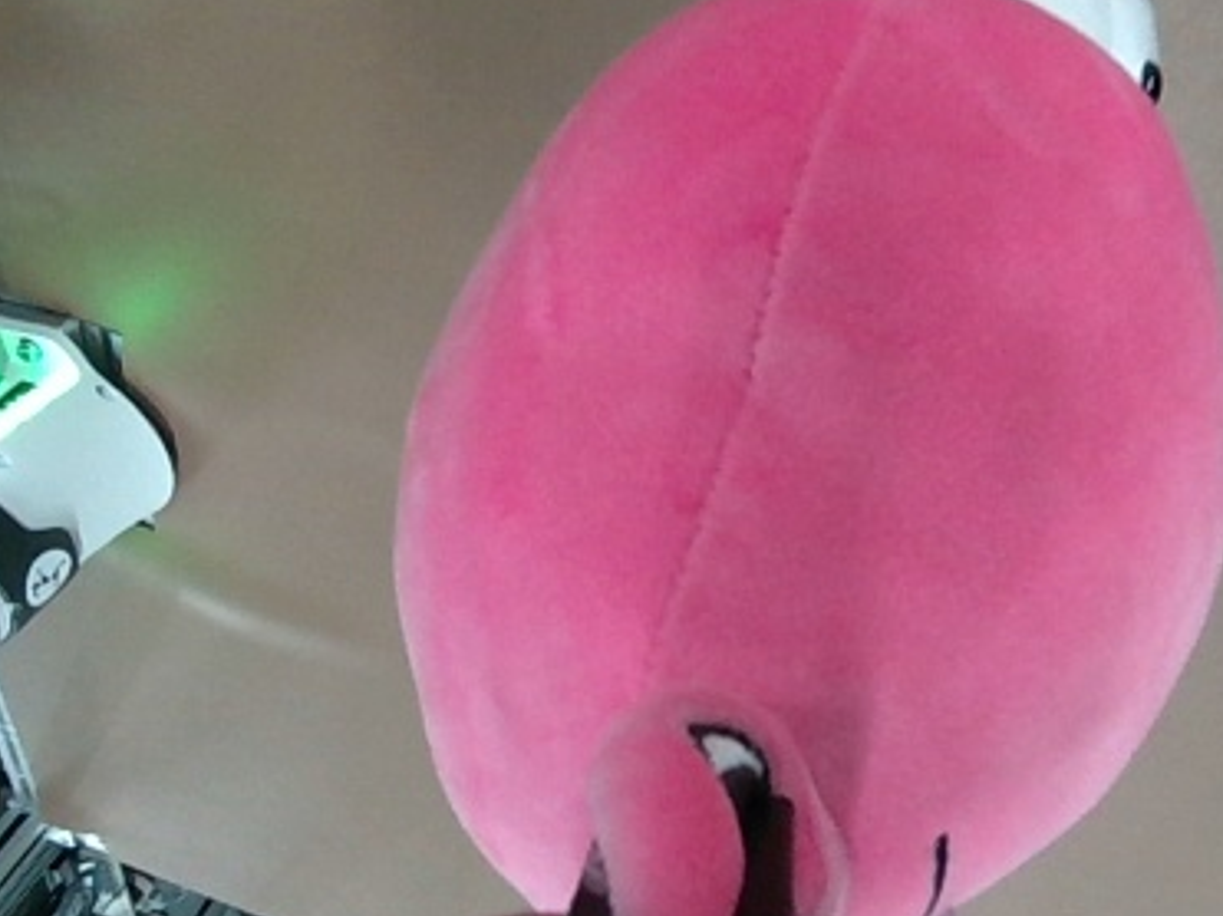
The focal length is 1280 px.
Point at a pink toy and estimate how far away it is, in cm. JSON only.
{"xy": [822, 429], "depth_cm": 17.3}
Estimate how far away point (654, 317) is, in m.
0.181
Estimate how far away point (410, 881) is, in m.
1.193
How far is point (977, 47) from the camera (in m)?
0.211
